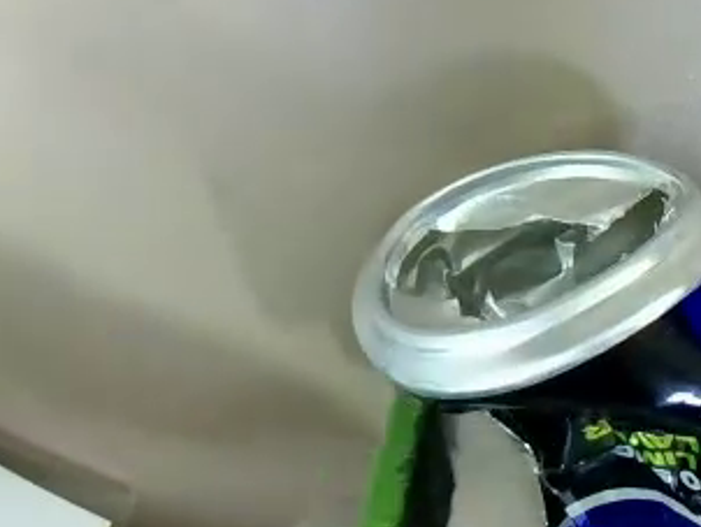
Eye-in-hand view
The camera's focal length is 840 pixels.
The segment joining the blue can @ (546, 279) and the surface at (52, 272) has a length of 4 inches.
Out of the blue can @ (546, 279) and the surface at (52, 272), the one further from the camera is the surface at (52, 272).
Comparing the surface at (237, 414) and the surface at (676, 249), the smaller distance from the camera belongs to the surface at (676, 249).
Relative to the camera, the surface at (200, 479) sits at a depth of 7 inches.
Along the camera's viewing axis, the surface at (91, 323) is 6 inches out.
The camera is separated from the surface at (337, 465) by 7 inches.
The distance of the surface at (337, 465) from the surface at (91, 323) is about 2 inches.
